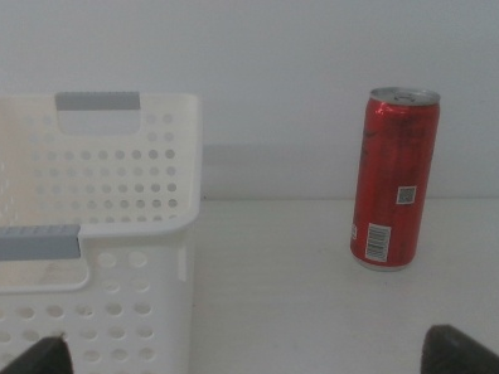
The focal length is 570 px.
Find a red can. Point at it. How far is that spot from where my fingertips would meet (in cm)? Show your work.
Where the fingertips would meet: at (253, 366), depth ~ 11.9 cm
Red can: at (393, 179), depth ~ 44.3 cm
Forward = object depth - fingertip depth = 44.3 - 11.9 = 32.4 cm
Right of the fingertips ~ 11.9 cm
Down from the fingertips ~ -6.8 cm
Total distance = sqrt(forward**2 + right**2 + down**2) = sqrt(32.4**2 + 11.9**2 + (-6.8)**2) = 35.2 cm
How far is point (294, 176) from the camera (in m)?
0.640
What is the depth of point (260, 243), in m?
0.552
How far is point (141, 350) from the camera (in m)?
0.312
